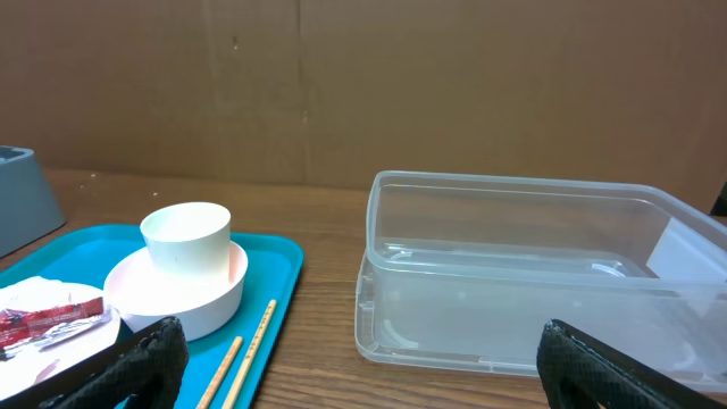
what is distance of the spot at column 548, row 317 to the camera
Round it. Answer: The depth is 11 in.
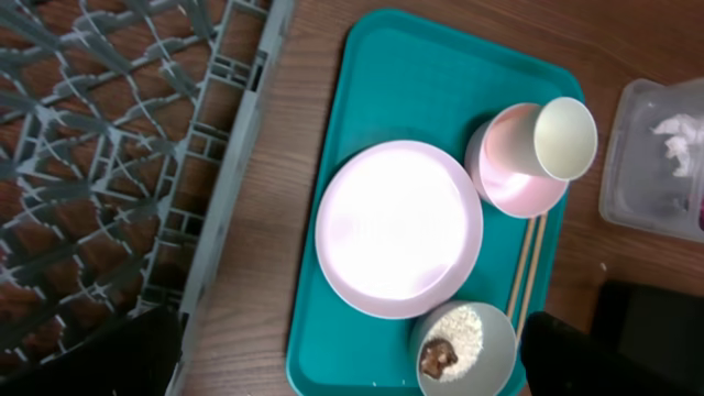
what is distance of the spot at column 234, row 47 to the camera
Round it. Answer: The depth is 13 in.
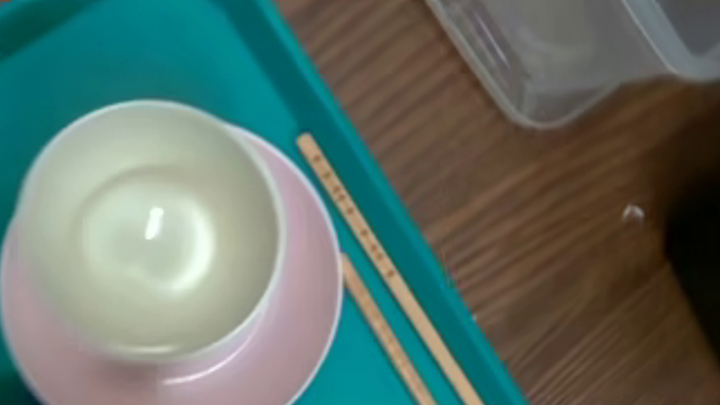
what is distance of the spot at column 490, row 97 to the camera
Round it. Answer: The depth is 13 in.
